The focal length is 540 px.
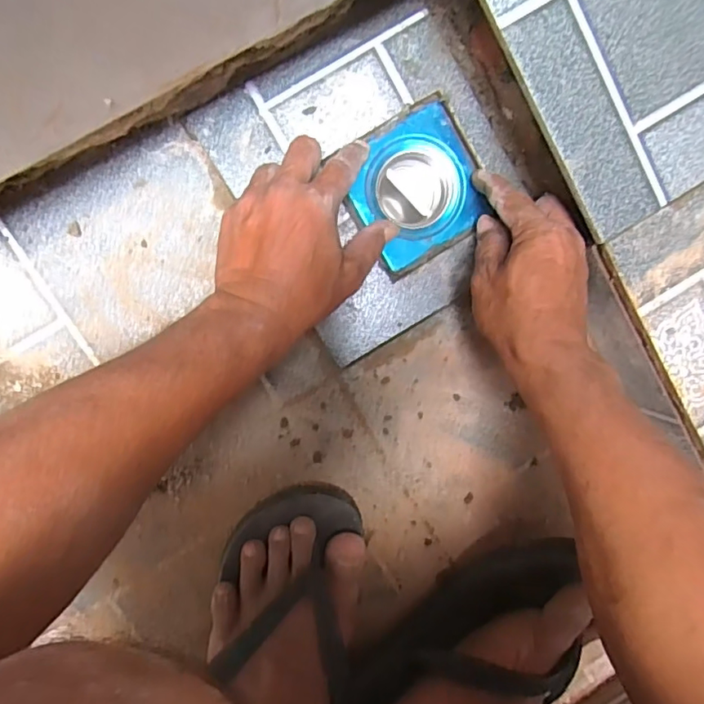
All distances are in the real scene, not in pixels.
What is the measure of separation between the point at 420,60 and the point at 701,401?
331 mm

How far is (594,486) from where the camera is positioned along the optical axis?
0.30 m

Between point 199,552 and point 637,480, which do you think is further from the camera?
point 199,552

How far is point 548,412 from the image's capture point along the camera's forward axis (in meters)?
0.33

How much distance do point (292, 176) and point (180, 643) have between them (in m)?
0.38

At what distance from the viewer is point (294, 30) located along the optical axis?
14.34 inches

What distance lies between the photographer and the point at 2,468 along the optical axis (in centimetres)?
22.0

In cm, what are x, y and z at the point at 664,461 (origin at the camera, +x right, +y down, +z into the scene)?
(16.5, 5.8, 28.4)

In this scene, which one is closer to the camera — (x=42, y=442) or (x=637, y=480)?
(x=42, y=442)

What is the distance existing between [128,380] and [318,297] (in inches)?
5.32

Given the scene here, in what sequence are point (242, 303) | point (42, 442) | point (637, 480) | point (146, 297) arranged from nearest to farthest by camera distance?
point (42, 442), point (637, 480), point (242, 303), point (146, 297)

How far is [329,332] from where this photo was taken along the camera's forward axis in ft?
1.44

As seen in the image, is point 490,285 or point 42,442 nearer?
point 42,442

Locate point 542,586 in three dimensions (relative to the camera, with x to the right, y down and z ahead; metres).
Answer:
(0.145, 0.179, 0.410)

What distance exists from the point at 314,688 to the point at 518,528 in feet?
0.69

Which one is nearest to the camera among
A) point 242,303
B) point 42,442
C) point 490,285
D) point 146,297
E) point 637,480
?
point 42,442

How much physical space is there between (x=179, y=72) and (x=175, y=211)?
13.0 cm

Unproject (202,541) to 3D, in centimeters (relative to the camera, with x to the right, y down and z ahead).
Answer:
(-12.2, 15.5, 44.1)

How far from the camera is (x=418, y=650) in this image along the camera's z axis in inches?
17.47

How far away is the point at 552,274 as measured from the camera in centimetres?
35.6

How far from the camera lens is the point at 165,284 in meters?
0.42

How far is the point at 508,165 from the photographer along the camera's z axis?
43.6 centimetres

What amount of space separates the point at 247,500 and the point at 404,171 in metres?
0.31
